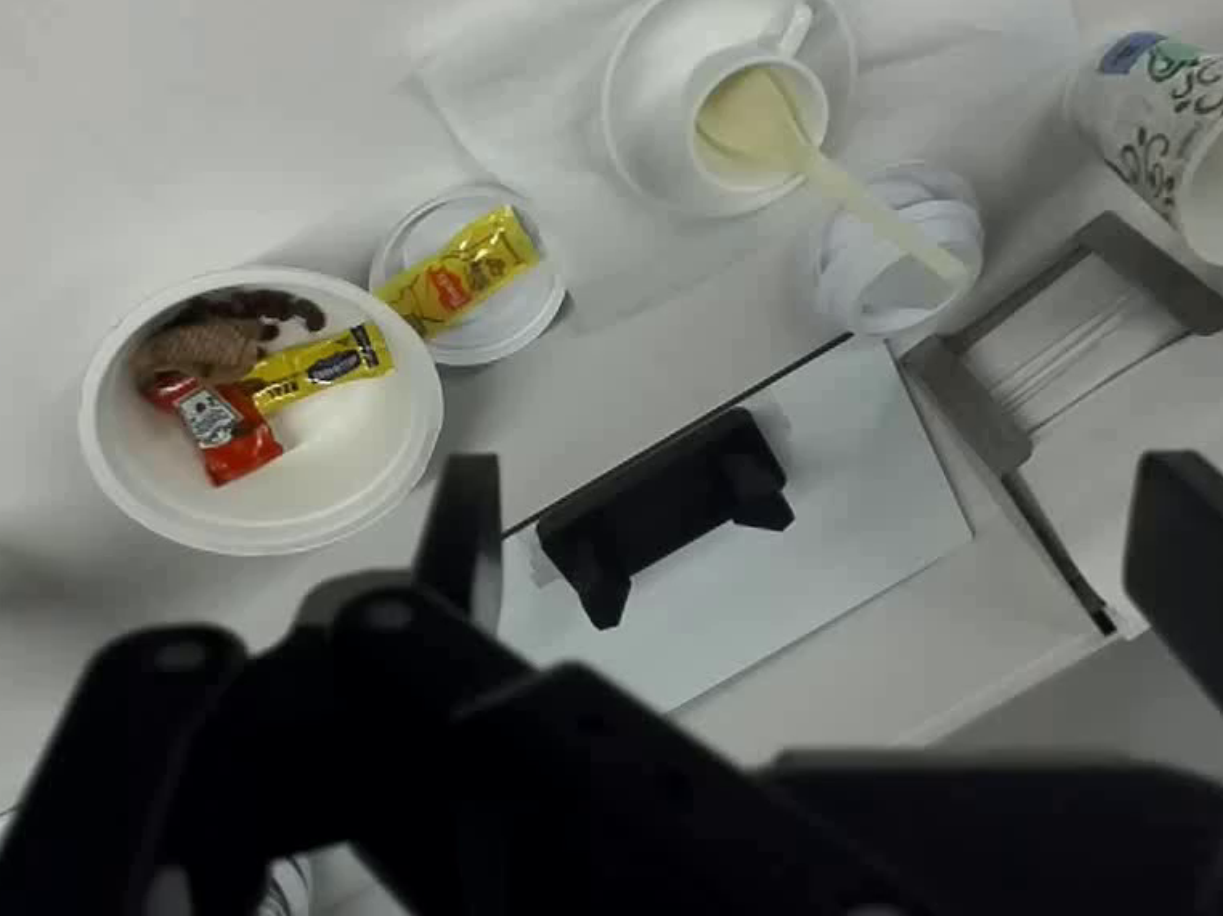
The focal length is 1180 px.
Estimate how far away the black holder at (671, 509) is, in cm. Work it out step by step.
Real size ≈ 13.0 cm
Opposite edges: (563, 577), (775, 455)
Size in pixels = sqrt((775 - 563)^2 + (577 - 455)^2) = 245 px
Distance from the camera = focal length * real size / size in pixels = 1180 * 13.0 / 245 = 62.6 cm
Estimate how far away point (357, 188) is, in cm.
52.2
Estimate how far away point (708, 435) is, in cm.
62.9
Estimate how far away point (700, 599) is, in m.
0.711
